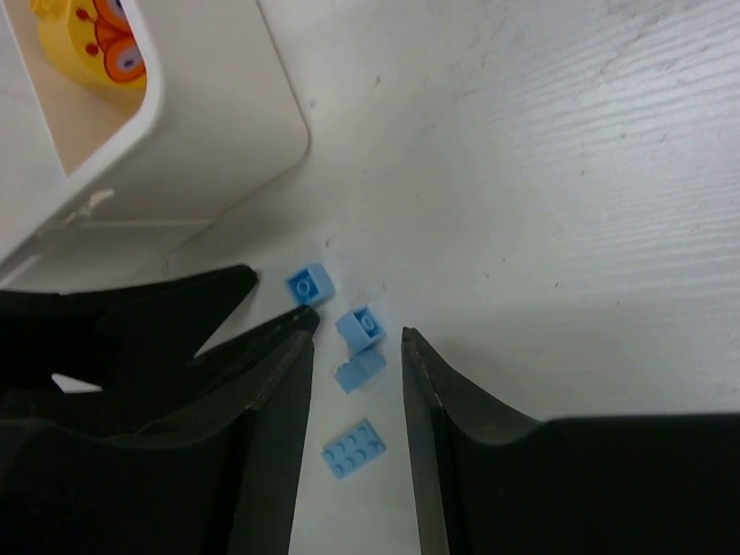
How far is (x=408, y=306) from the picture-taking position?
194 mm

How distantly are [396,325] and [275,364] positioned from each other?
94mm

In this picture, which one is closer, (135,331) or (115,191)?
(115,191)

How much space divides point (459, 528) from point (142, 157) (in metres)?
0.132

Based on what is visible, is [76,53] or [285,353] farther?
[76,53]

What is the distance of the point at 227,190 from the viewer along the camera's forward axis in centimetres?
20.3

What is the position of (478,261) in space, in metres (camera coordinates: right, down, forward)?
(0.041, -0.007, 0.179)

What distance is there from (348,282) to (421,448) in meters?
0.125

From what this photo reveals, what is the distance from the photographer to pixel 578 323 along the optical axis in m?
0.165

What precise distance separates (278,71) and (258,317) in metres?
0.116

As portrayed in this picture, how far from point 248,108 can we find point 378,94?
0.192 ft

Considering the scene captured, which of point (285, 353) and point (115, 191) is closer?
point (285, 353)

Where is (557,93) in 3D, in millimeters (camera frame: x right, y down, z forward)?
(66, -66, 160)

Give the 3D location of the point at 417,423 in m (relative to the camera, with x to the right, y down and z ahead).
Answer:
(0.009, 0.029, 0.092)

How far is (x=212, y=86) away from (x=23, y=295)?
3.97 inches

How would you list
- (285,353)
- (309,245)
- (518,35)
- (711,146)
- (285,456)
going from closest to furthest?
(285,456) → (285,353) → (711,146) → (518,35) → (309,245)

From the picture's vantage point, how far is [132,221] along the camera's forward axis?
0.614 feet

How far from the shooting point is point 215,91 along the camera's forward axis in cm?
14.1

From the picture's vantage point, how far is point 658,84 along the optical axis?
0.482ft

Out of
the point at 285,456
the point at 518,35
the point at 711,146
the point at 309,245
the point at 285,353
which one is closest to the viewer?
the point at 285,456

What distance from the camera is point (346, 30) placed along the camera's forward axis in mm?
194

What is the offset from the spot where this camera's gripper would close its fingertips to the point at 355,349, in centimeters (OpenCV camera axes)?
(-0.2, 1.0, 4.2)

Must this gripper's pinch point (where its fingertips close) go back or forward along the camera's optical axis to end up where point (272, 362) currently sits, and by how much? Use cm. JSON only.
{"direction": "back", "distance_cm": 3.6}

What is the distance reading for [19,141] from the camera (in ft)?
0.900

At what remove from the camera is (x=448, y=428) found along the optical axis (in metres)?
0.071

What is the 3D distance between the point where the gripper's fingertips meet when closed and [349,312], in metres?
0.044

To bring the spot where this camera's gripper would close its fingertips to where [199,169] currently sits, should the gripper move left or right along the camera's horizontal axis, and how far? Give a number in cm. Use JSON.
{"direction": "left", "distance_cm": 5.8}
